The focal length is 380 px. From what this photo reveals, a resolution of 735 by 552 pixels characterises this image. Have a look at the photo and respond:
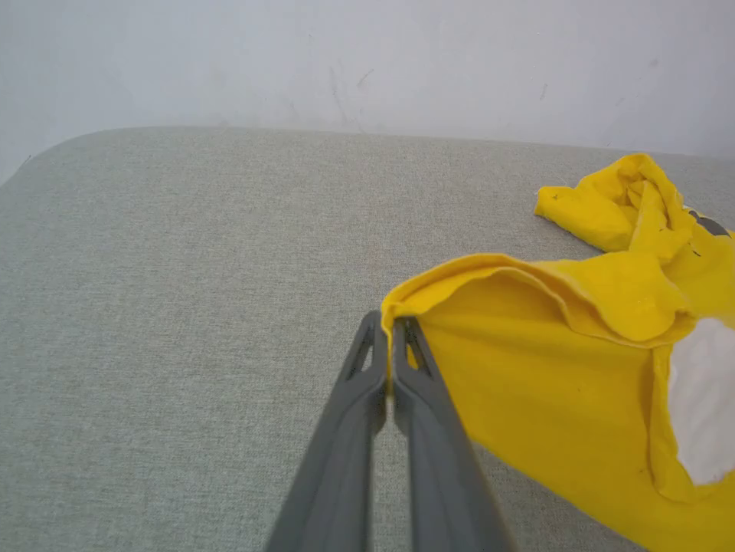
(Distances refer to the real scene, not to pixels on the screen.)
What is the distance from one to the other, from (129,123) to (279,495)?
594 millimetres

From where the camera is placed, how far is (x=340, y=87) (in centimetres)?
49.0

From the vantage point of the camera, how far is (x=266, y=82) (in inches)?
19.54

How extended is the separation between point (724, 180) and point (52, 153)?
63.9cm

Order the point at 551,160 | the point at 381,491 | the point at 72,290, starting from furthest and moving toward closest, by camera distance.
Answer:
the point at 551,160
the point at 72,290
the point at 381,491

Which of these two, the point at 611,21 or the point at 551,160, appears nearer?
the point at 551,160

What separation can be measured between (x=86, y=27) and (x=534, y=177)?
548 mm

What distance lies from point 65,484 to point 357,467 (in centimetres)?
18.9

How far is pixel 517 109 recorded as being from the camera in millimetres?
489

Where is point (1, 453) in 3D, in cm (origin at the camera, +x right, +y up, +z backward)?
(-17.7, -8.6, -19.0)

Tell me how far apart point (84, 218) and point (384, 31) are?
362mm

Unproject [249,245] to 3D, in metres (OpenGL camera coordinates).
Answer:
(-0.079, 0.020, -0.262)

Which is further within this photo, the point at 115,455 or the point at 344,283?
the point at 344,283

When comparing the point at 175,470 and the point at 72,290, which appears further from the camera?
the point at 72,290

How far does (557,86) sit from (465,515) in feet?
1.784

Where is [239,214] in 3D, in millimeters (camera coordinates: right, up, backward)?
(-94, 45, -287)

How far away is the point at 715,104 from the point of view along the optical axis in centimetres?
45.1

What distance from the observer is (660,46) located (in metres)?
0.406

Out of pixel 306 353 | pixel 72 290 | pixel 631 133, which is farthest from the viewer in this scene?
pixel 631 133

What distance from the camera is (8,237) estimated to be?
0.295 m

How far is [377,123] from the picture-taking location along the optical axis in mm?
528

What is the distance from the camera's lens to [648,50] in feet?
1.349

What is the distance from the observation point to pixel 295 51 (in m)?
0.462
